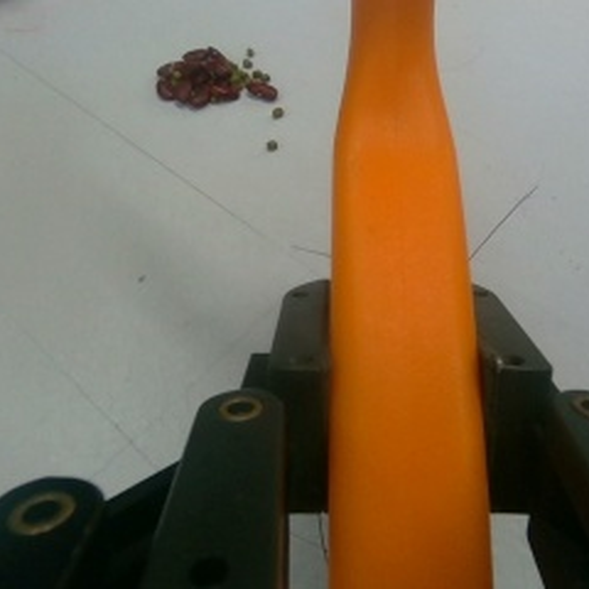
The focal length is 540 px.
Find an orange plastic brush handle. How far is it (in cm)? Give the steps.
Location: (403, 246)
Edge pixels: (330, 297), (473, 292)
Span in the image = sqrt((473 - 330)^2 + (297 - 292)^2) = 143 px
Real span: about 2.3 cm
Depth = focal length * real span / span in the image = 540 * 2.3 / 143 = 8.7 cm
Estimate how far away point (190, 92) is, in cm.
27.0
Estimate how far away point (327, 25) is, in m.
0.31
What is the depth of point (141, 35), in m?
0.30
